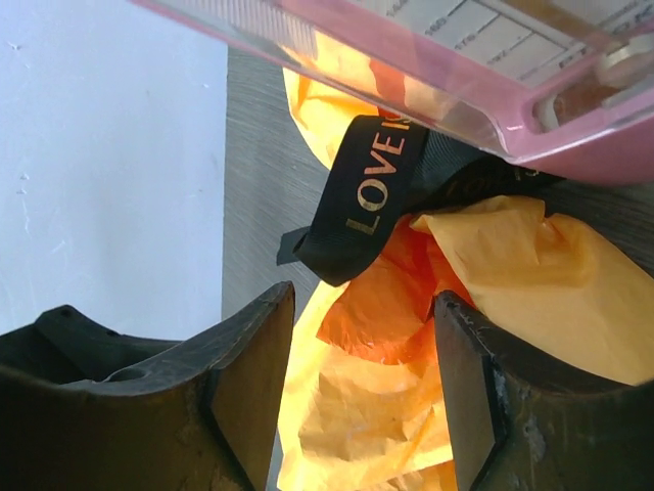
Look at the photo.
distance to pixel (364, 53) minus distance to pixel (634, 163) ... -3.2 cm
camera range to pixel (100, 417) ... 4.9 cm
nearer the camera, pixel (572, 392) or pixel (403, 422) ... pixel (572, 392)
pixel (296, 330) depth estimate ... 19.1 cm
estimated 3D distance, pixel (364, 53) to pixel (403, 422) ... 13.0 cm
